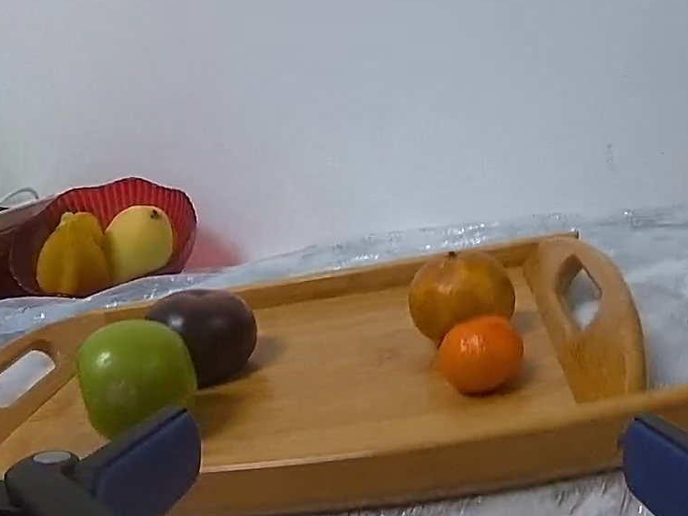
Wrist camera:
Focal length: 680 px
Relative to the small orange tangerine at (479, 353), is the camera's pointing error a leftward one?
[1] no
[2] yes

[2] yes

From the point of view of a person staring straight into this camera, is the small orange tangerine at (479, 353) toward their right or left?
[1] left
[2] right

[1] left

